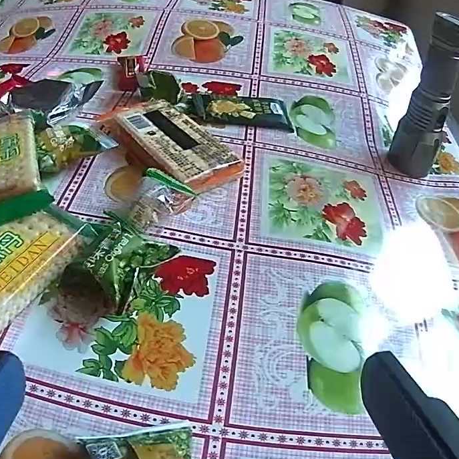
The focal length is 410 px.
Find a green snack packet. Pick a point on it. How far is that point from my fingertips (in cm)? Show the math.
Where the fingertips would meet: pixel (195, 349), depth ≈ 12.9 cm
Green snack packet: pixel (228, 110), depth ≈ 36.4 cm
Ahead = object depth − fingertip depth = 36.4 − 12.9 = 23.5 cm
Right of the fingertips ≈ 3.2 cm
Down from the fingertips ≈ -15.1 cm
Straight-line distance = √(ahead² + right² + down²) = √(23.5² + 3.2² + (-15.1)²) = 28.1 cm
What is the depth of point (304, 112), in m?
0.397
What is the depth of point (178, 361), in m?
0.203
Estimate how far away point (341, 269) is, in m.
0.255
